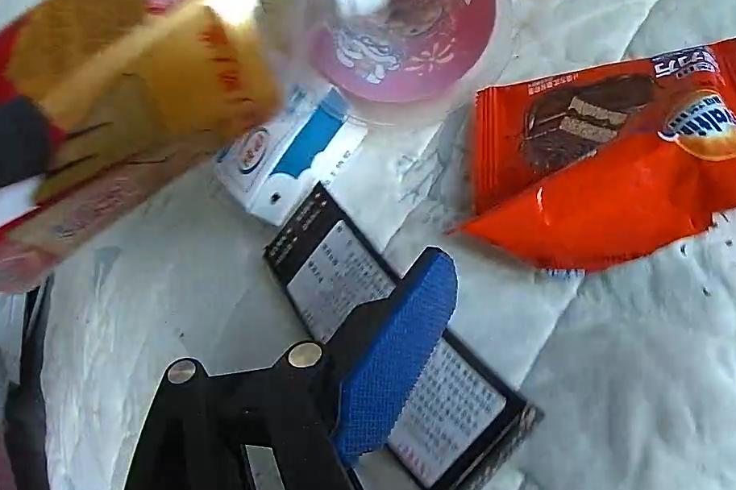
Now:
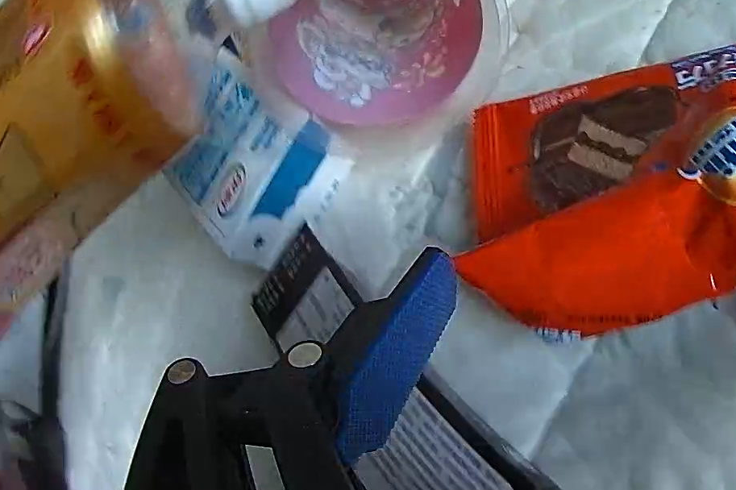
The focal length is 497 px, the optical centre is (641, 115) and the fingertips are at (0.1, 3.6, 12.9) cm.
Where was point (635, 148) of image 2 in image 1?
[618, 119]
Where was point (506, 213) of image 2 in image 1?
[503, 174]
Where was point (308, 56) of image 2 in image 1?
[331, 36]
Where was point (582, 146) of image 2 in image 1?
[572, 119]
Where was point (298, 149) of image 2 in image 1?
[319, 116]
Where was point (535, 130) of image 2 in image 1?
[531, 108]
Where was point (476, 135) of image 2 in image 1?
[477, 112]
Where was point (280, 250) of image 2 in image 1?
[295, 206]
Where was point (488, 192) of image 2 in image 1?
[486, 157]
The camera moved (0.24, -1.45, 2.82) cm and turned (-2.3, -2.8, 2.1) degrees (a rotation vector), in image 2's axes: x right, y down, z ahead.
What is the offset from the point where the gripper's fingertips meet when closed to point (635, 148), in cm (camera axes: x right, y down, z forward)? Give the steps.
In image 1: (618, 119)
Lens distortion: small
With the camera's turn undone = (618, 119) rotated by (2.3, 2.8, -2.1) degrees = (642, 99)
Disparity in y = 99 - 148 = -49 px
Pixels from centre = 99 - 115 = -16 px
Depth = (focal length × move down - pixels from centre × move ahead) / disparity = (497 × (-1.45) - (-16) × 2.82) / (-49) = (-720.65 - (-45.12)) / (-49) = -675.53 / (-49) = 13.8 cm
Right of the camera = (x - centre x) × depth / focal length = (635 - 641) × 13.8 / 497 = -0.2 cm
Down from the camera = (y - centre y) × depth / focal length = (148 - 115) × 13.8 / 497 = 0.9 cm
From the fingertips = (right, down, depth) - fingertips = (-0.2, 0.9, 13.8) - (0.1, 3.6, 12.9) = (-0.3, -2.7, 0.9) cm
If I closed now, would that point be between the fingertips? no
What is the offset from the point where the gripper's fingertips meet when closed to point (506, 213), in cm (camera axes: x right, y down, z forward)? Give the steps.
In image 1: (503, 174)
Lens distortion: small
With the camera's turn undone = (503, 174) rotated by (2.3, 2.8, -2.1) degrees = (531, 158)
Disparity in y = 158 - 213 = -55 px
Pixels from centre = 158 - 115 = 43 px
Depth = (focal length × move down - pixels from centre × move ahead) / disparity = (497 × (-1.45) - 43 × 2.82) / (-55) = (-720.65 - 121.26) / (-55) = -841.91 / (-55) = 15.3 cm
Right of the camera ≈ -4.3 cm
Down from the camera ≈ 3.2 cm
From the fingertips = (right, down, depth) - fingertips = (-4.3, 3.2, 15.3) - (0.1, 3.6, 12.9) = (-4.4, -0.4, 2.4) cm
If I closed now, would that point be between the fingertips? no
